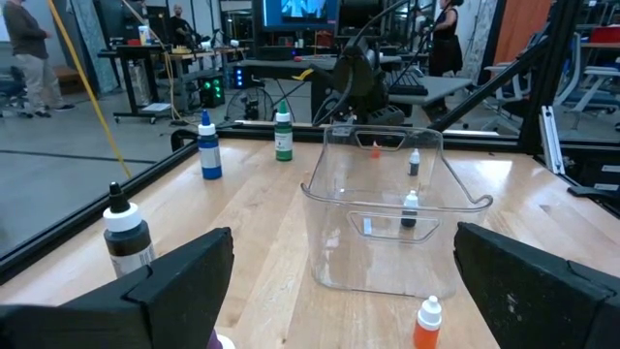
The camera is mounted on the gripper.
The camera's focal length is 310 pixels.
1. To avoid the orange bottle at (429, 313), does the gripper go right or left?
left
2. is the container at (373, 256) on the left of the claw?
no
